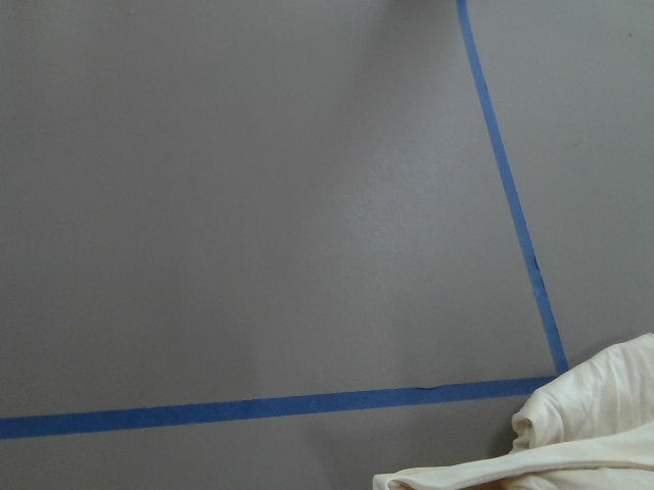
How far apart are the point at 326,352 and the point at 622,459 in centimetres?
18.6

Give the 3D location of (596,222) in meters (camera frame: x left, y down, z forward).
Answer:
(-0.206, -0.020, 0.363)

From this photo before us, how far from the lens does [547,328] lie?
12.55 inches

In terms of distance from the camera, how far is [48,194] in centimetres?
28.5

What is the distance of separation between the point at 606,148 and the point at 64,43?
1.396ft

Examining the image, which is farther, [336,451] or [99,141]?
[99,141]

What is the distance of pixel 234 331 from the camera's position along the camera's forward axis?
10.82 inches

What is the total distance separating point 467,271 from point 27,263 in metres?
0.270

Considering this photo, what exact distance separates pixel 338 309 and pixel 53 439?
6.49 inches

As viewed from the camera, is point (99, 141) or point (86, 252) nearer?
point (86, 252)

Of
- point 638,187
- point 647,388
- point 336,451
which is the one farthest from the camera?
point 638,187

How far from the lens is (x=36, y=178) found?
11.30 inches

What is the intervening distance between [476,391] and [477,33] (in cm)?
31.0

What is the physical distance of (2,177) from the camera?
283 millimetres

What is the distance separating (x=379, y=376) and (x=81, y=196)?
210 mm

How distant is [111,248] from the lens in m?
0.280

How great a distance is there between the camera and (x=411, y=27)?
1.331ft

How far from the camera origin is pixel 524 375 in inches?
11.88

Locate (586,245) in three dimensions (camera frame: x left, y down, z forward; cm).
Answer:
(-19.2, -0.2, 35.2)

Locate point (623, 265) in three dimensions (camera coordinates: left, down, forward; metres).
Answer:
(-0.220, 0.013, 0.352)

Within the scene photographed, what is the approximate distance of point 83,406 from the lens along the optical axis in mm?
244

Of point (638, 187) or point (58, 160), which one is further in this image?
point (638, 187)

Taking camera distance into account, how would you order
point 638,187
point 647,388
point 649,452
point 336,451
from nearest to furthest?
point 336,451 < point 649,452 < point 647,388 < point 638,187
